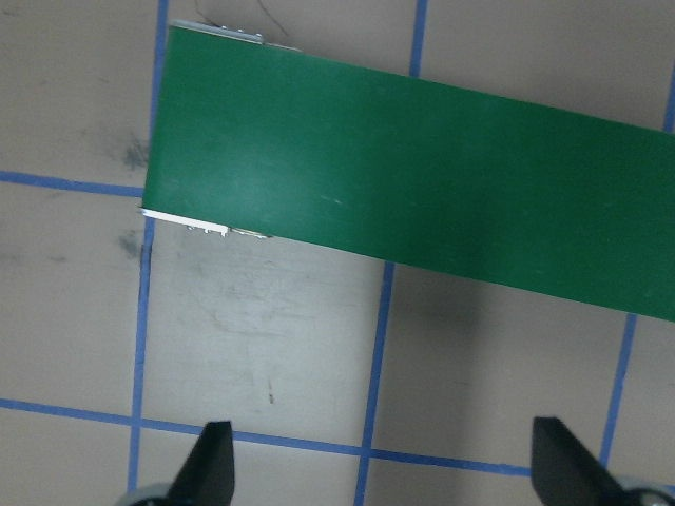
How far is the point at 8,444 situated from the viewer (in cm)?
52.0

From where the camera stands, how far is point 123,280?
1.626 ft

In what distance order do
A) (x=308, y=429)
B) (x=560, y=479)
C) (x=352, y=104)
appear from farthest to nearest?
(x=308, y=429), (x=352, y=104), (x=560, y=479)

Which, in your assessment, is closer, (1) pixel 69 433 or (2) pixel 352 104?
(2) pixel 352 104

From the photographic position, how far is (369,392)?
0.499 metres

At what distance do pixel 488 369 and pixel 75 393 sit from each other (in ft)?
1.408

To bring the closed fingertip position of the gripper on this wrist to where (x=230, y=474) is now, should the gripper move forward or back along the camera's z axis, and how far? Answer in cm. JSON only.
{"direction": "back", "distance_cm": 1.8}

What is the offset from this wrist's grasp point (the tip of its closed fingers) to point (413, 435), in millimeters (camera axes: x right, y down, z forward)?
(62, 131, 342)

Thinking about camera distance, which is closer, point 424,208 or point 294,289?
point 424,208

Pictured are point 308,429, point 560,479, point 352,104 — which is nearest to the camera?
point 560,479

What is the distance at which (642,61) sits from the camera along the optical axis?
1.489 ft

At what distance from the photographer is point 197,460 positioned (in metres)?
0.122

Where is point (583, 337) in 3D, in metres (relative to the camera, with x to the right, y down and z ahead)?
(0.240, 0.085, 0.484)

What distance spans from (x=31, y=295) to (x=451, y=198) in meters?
0.432

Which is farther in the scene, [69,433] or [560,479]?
[69,433]

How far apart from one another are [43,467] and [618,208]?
622mm

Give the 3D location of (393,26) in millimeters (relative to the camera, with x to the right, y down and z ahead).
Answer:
(49, -212, 458)

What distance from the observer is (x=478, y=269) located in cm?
40.7

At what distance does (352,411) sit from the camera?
0.502m

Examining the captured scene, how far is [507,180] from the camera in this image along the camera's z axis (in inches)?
15.82

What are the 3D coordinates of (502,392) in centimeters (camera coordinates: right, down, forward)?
(16.2, 14.2, 49.4)

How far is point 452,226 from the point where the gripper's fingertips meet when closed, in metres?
0.269

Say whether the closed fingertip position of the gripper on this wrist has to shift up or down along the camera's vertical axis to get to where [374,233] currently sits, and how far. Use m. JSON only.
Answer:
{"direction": "up", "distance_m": 0.074}

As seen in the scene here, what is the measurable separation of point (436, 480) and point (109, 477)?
1.138 ft

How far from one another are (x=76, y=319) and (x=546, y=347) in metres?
0.479

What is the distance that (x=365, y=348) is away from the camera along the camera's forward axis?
49.4cm

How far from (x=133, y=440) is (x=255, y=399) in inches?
5.49
